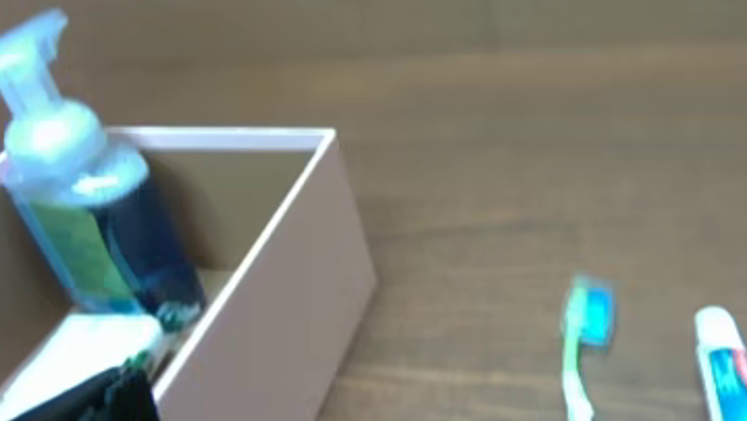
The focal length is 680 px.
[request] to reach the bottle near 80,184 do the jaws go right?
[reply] No.
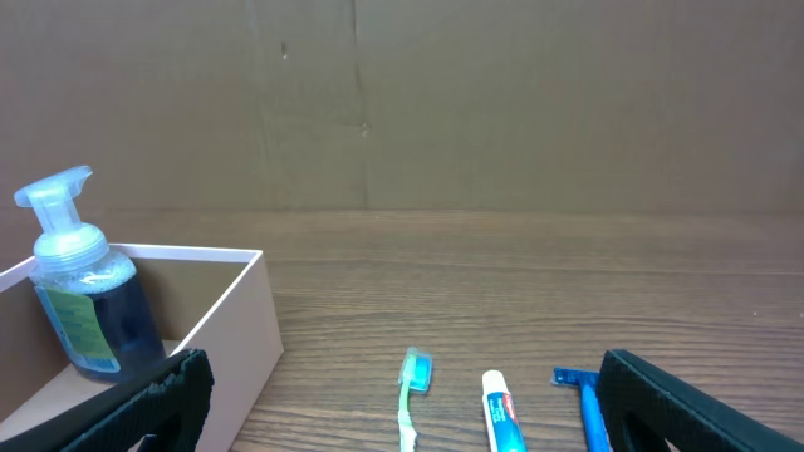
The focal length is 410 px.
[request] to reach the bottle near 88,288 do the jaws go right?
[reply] No.
